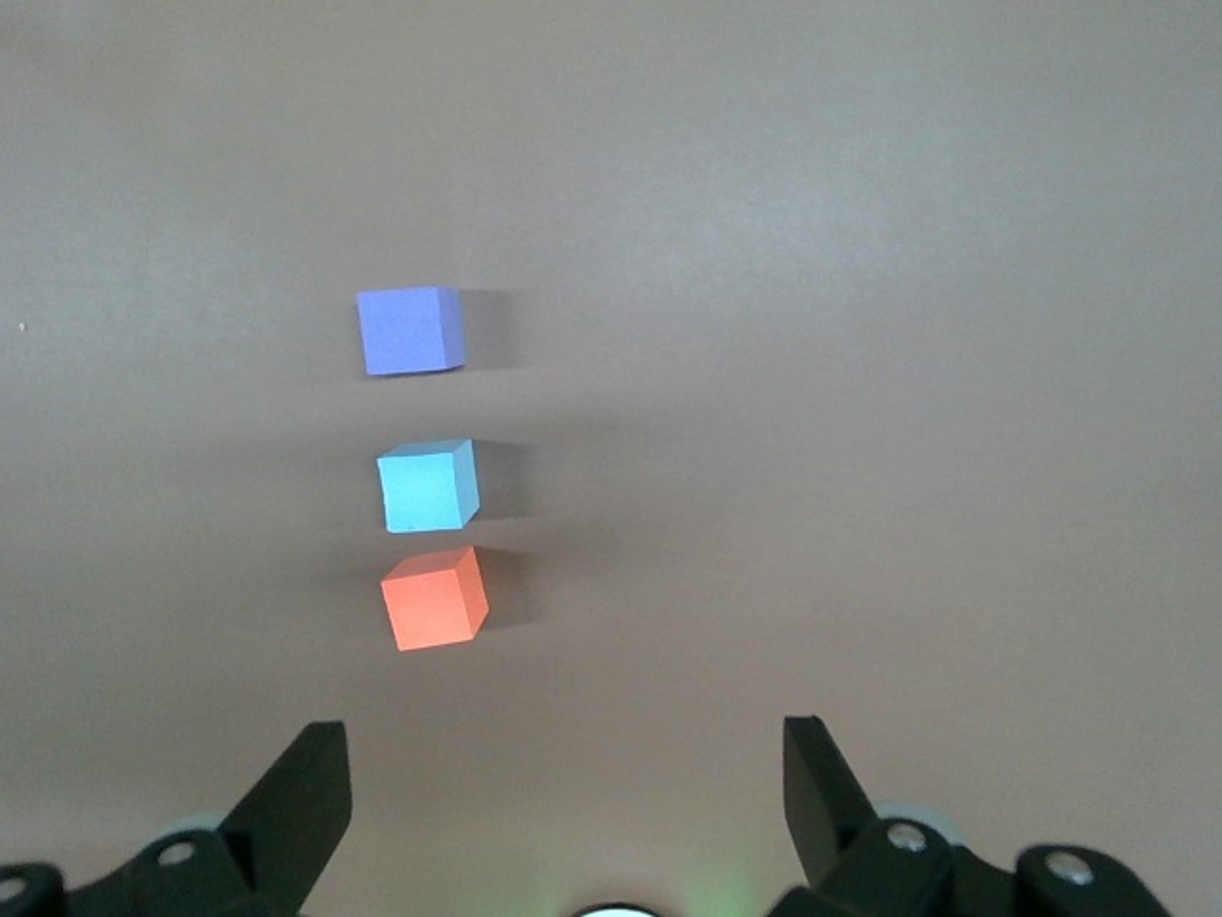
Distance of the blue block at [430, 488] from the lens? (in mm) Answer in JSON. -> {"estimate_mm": 560}
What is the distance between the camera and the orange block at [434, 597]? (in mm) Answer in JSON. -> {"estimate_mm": 577}
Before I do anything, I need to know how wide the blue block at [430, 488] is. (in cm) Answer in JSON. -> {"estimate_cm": 7.2}
